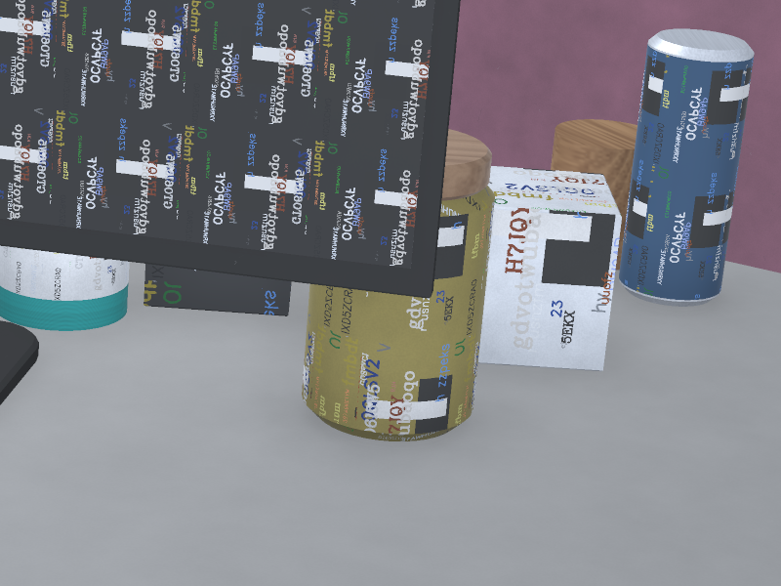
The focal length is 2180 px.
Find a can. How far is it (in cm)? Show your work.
Location: (685, 166)
Edge pixels: (668, 305), (703, 30)
Size in pixels = sqrt((703 - 668)^2 + (305 - 30)^2) = 277 px
Real size: about 14.0 cm
Depth = focal length * real size / size in pixels = 2180 * 14.0 / 277 = 110.2 cm
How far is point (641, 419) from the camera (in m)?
0.964
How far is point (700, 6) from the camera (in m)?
1.533
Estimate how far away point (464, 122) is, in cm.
164.2
